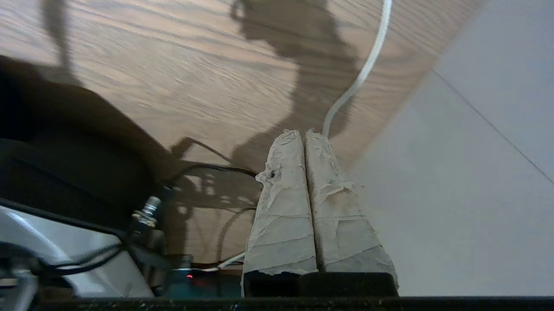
depth reading for the surface at (60, 113):
19.2 in
closest between the surface at (57, 136) and the surface at (151, 158):
the surface at (57, 136)
the surface at (245, 26) distance to camera:
16.9 in
straight-line distance the surface at (88, 287) to the surface at (151, 158):
10.6 in
distance from camera to the surface at (88, 287):
15.7 in
distance the surface at (414, 246) to the surface at (42, 93):
27.5 in
range to the surface at (42, 93):
18.0 in
